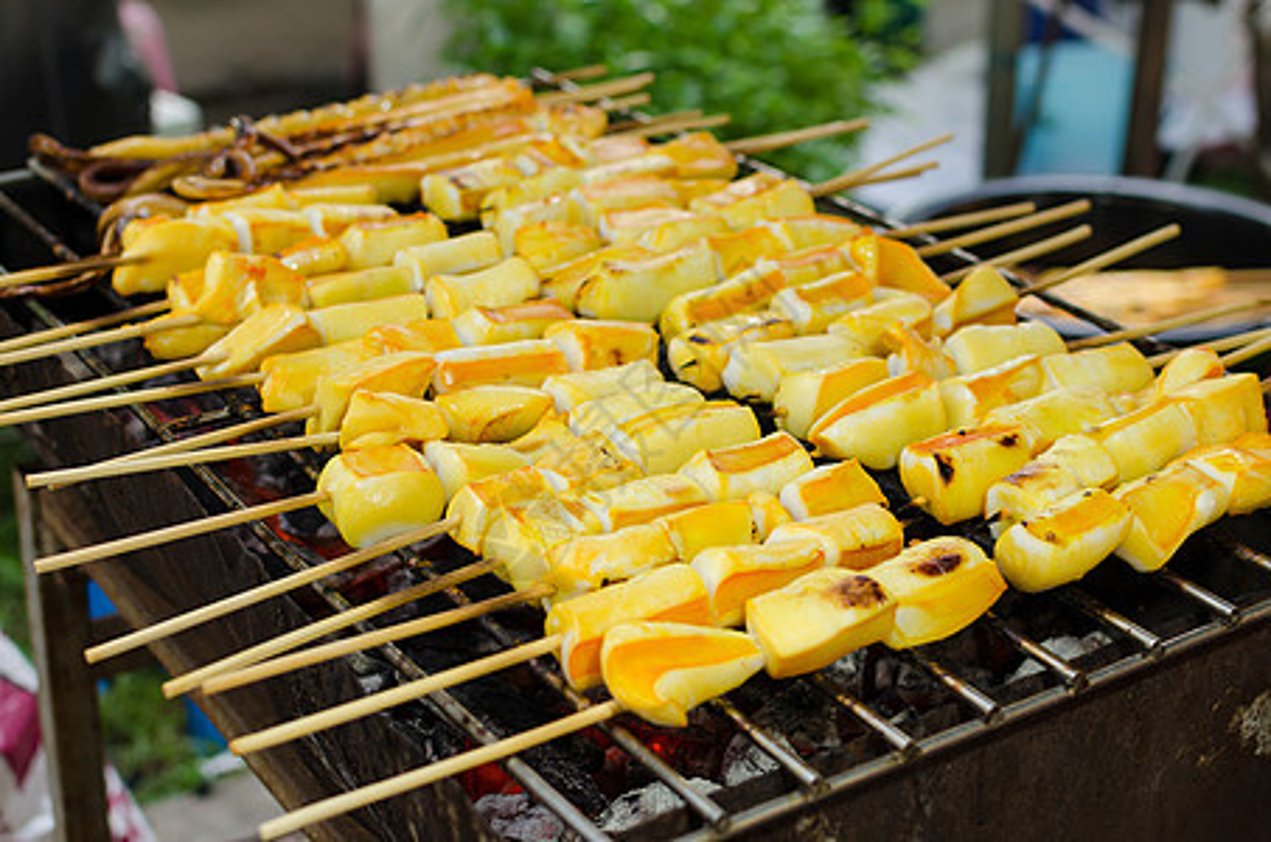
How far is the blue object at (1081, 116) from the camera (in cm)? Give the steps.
Endpoints: (1074, 41), (1074, 173)
Physical size ≈ 16.1 cm
Size in pixels = 173 − 41 = 132 px
Focal length ≈ 2600 px
Distance = focal length × physical size ÷ size in pixels = 2600 × 16.1 ÷ 132 = 317.1 cm
